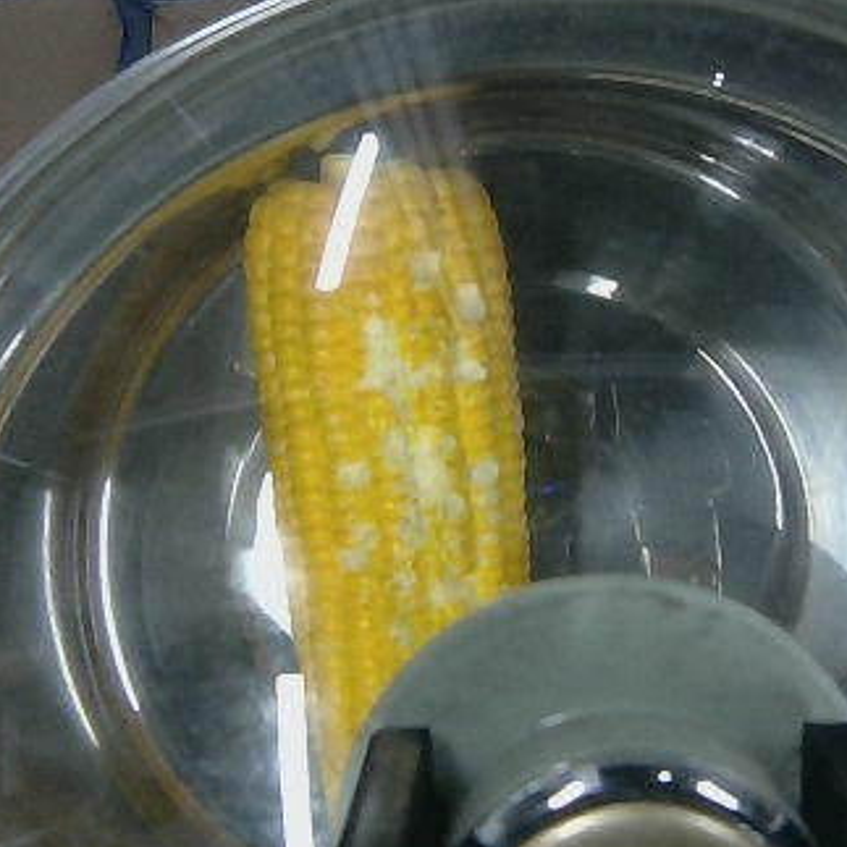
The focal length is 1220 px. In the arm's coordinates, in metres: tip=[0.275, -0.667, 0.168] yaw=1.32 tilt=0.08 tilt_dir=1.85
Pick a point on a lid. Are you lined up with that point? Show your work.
Lid: at (481, 271)
Where the gripper would land: (614, 790)
Gap right in the picture ≈ -0.013 m
Gap up in the picture ≈ 0.069 m
Picture right, in the arm's axes = (cos(yaw), sin(yaw)) = (cos(1.32), sin(1.32)) = (0.248, 0.969)
Picture up, in the arm's axes = (-sin(yaw), cos(yaw)) = (-0.969, 0.248)
Move = gap right × picture right + gap up × picture up = -0.013 × (0.248, 0.969) + 0.069 × (-0.969, 0.248) = (-0.070, 0.005) m
Target = tip + move = (0.275, -0.667) + (-0.070, 0.005) = (0.205, -0.662) m
Length of the move = √((-0.070)² + 0.005²) = 0.070 m
Lined up (within 0.02 m)? 0.070 ≥ 0.02, so no
